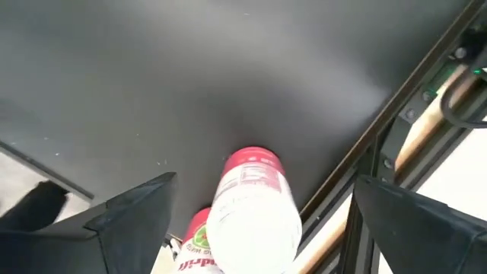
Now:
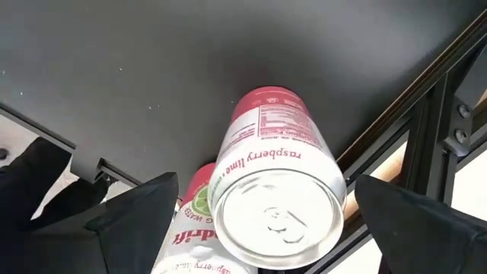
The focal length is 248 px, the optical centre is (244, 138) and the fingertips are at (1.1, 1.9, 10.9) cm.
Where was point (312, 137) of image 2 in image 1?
[278, 187]
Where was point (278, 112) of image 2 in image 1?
[255, 168]
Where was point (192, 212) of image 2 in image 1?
[192, 246]
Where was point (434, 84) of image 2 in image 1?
[370, 143]
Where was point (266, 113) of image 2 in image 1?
[247, 169]
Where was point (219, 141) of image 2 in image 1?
[213, 190]
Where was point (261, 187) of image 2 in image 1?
[243, 223]
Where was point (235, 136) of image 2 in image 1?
[224, 187]
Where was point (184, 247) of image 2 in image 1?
[187, 272]
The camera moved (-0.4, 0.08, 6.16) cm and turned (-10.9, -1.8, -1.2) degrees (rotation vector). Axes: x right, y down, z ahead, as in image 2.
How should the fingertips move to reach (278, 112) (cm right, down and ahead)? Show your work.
In image 1: (255, 168)
Lens distortion: small
With the camera's turn undone = (255, 168) rotated by (10.9, 1.8, 1.2) degrees = (263, 121)
Shift in x = 263 - 278 = -15 px
Pixels from centre = 263 - 244 = 19 px
Depth = (focal length * move right - pixels from centre * move ahead) / shift = (248 * (-0.4) - 19 * 6.16) / (-15) = (-99.2 - 117.04) / (-15) = -216.24 / (-15) = 14.4 cm
Right of the camera = (x - centre x) * depth / focal length = (278 - 244) * 14.4 / 248 = 2.0 cm
Down from the camera = (y - centre y) * depth / focal length = (112 - 138) * 14.4 / 248 = -1.5 cm
From the fingertips = (right, down, depth) - fingertips = (2.0, -1.5, 14.4) - (1.1, 1.9, 10.9) = (0.9, -3.4, 3.5) cm
Between the fingers? no
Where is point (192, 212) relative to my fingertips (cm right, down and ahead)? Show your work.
In image 1: (192, 246)
Lens distortion: small
With the camera's turn undone = (192, 246) rotated by (10.9, 1.8, 1.2) degrees = (201, 192)
Shift in y = 192 - 212 = -20 px
Pixels from centre = 192 - 138 = 54 px
Depth = (focal length * move down - pixels from centre * move ahead) / shift = (248 * 0.08 - 54 * 6.16) / (-20) = (19.84 - 332.64) / (-20) = -312.8 / (-20) = 15.6 cm
Right of the camera = (x - centre x) * depth / focal length = (192 - 244) * 15.6 / 248 = -3.3 cm
Down from the camera = (y - centre y) * depth / focal length = (212 - 138) * 15.6 / 248 = 4.7 cm
From the fingertips = (right, down, depth) - fingertips = (-3.3, 4.7, 15.6) - (1.1, 1.9, 10.9) = (-4.4, 2.8, 4.7) cm
Between the fingers? no
